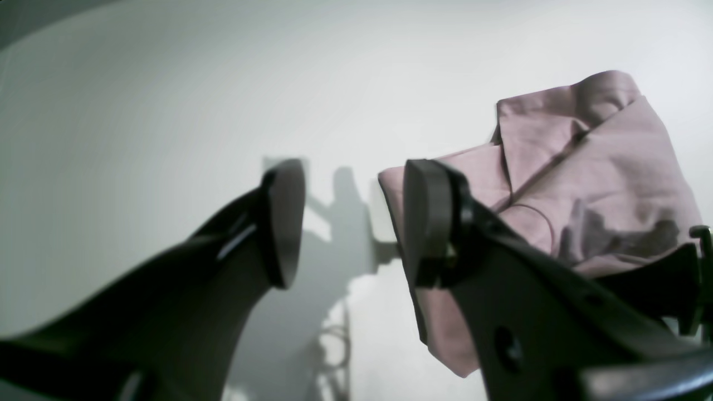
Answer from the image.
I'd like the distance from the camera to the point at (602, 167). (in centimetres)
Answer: 24.2 cm
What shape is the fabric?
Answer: Irregular and crumpled
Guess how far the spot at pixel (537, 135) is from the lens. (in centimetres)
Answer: 26.4 cm
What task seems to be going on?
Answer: Handling cloth, perhaps folding it
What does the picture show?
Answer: A crumpled, dusty-pink piece of fabric lies on a pale, shiny surface, with black gripper fingers in the foreground and another dark device at the right edge.
